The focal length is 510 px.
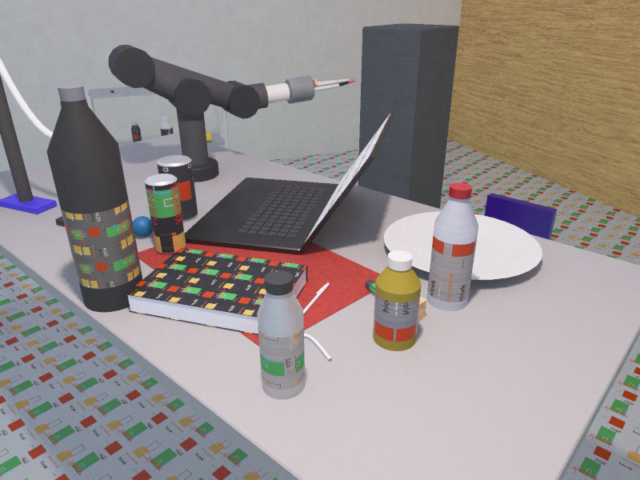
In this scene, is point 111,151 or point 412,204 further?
point 412,204

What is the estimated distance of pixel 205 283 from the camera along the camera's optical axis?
2.467ft

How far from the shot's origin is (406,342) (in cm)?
65.4

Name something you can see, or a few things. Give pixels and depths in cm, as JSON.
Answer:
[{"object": "bottle", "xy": [453, 251], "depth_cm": 69.8}, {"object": "book", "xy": [210, 289], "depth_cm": 73.8}]

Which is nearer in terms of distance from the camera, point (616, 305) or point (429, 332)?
point (429, 332)

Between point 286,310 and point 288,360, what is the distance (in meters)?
0.061

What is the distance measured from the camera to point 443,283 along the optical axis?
724 mm

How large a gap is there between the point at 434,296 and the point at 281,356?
28.5 centimetres

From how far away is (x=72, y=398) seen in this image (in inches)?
69.91

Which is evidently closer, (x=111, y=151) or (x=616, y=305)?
(x=111, y=151)

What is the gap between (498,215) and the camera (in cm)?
253.6

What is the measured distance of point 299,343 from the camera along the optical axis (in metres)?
0.560

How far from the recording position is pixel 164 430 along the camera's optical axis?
164.4 centimetres

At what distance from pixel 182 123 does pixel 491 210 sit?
1797mm

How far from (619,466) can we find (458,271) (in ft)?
4.035

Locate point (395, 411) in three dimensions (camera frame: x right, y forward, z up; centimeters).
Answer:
(8.3, 56.3, -18.9)

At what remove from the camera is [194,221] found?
3.392 feet

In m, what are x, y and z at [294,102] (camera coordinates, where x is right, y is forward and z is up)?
(-0.067, 1.355, 0.366)
